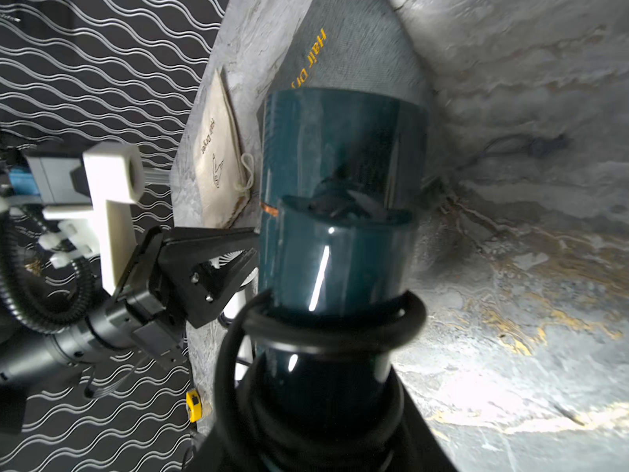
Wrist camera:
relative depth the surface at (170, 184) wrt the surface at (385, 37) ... 65.9 centimetres
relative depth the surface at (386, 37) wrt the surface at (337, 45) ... -3.7 centimetres
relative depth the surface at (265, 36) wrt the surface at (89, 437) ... -28.3 centimetres
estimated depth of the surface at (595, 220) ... 12.2 centimetres
